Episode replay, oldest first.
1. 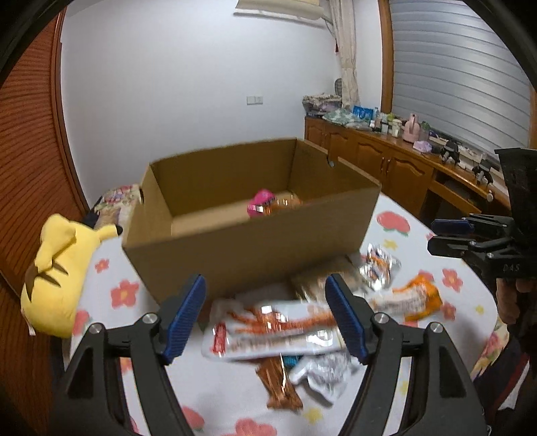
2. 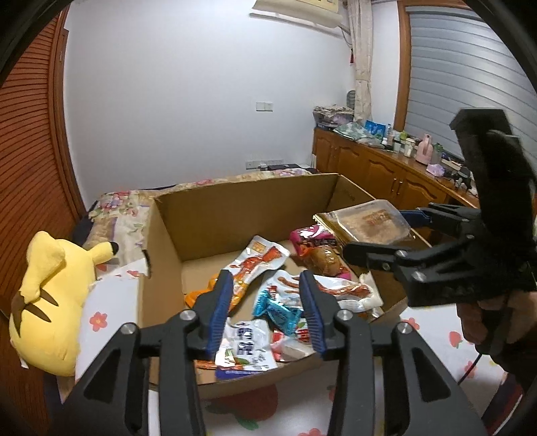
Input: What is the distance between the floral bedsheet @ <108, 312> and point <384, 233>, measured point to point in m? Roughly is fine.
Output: approx. 0.37 m
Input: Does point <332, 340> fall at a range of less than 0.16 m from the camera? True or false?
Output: true
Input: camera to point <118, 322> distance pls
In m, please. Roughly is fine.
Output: approx. 0.21 m
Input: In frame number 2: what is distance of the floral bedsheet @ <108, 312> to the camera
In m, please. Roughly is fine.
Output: approx. 0.22 m
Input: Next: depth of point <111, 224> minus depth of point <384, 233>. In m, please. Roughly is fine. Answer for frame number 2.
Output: approx. 0.61 m
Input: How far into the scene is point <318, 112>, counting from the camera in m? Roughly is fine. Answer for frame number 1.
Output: approx. 1.86 m
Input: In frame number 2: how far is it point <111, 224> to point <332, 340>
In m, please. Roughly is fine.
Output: approx. 1.03 m
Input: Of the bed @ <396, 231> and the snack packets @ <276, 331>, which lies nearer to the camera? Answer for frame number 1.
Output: the snack packets
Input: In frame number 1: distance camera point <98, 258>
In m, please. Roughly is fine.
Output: approx. 0.29 m
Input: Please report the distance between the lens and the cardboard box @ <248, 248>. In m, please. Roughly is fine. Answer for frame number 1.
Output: approx. 0.20 m
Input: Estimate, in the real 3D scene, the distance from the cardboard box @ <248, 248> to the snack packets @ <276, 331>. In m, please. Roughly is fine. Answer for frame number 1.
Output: approx. 0.09 m
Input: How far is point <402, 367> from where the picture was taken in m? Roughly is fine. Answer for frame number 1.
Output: approx. 0.15 m
